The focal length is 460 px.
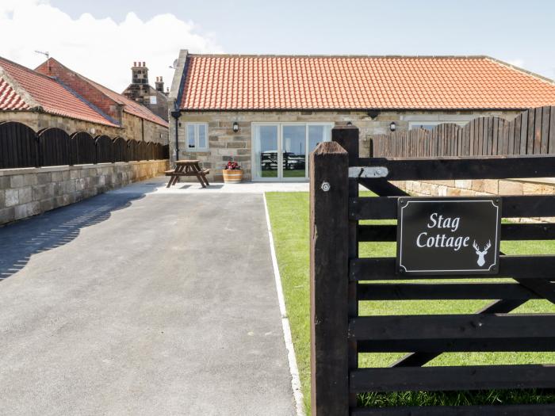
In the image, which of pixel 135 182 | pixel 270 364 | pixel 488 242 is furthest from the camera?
pixel 135 182

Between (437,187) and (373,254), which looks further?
(437,187)

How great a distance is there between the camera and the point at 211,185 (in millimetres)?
18281

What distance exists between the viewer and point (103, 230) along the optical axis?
28.9ft

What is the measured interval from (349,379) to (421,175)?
115cm

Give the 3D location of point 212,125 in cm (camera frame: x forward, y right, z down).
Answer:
(1964, -277, -353)

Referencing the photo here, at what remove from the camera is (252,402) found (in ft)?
9.71

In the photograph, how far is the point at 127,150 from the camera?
733 inches

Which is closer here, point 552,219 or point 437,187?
point 552,219

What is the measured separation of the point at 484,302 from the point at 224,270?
10.4ft

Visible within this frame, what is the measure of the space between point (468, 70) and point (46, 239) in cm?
2150

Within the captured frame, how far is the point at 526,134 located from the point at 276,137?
13.4 m

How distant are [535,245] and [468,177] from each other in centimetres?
544

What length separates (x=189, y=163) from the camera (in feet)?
55.4

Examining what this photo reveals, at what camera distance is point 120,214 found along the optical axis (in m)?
10.7

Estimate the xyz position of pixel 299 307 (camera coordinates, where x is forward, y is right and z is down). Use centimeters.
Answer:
(459, 22, 99)

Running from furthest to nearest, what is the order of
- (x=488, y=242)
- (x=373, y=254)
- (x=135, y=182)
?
1. (x=135, y=182)
2. (x=373, y=254)
3. (x=488, y=242)

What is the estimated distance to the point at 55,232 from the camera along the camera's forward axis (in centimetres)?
861

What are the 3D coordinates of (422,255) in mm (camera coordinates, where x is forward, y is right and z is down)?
(2322, 733, 241)

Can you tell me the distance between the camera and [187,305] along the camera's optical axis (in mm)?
4812

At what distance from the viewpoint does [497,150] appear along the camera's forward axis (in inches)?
324

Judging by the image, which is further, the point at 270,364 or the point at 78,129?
the point at 78,129

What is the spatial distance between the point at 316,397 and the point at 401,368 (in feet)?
1.59
